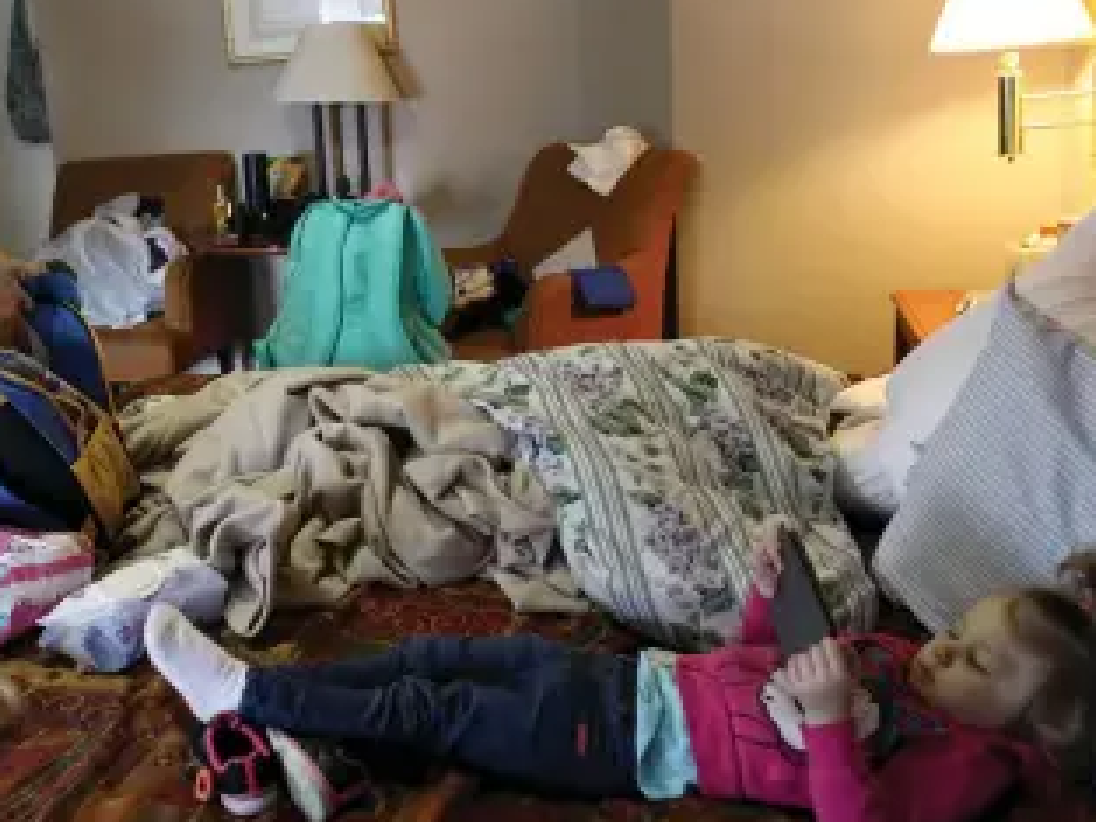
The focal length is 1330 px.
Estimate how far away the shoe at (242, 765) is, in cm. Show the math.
Opposite edges: (234, 713), (234, 816)
Real span parallel to the image plane: about 9.2 cm
Span in pixels = 816 - 713 = 103 px
Distance from the camera = focal length * real span / span in pixels = 1330 * 9.2 / 103 = 118.8 cm
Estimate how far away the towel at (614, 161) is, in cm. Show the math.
Opposite edges: (629, 125), (580, 182)
Real span parallel to the image plane: about 17.9 cm
Span in pixels = sqrt((629 - 580)^2 + (182 - 125)^2) = 75 px
Distance from the camera = focal length * real span / span in pixels = 1330 * 17.9 / 75 = 317.4 cm
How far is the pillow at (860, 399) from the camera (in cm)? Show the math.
Opposite edges: (837, 423), (891, 375)
Real span parallel to the image plane: about 10.0 cm
Span in pixels = sqrt((891 - 837)^2 + (423 - 375)^2) = 72 px
Distance from the camera = focal length * real span / span in pixels = 1330 * 10.0 / 72 = 184.7 cm
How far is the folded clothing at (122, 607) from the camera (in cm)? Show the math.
Opposite edges: (46, 651), (209, 563)
Real span parallel to the image plane: about 19.9 cm
Span in pixels = sqrt((209 - 46)^2 + (651 - 563)^2) = 185 px
Distance from the camera = focal length * real span / span in pixels = 1330 * 19.9 / 185 = 143.1 cm
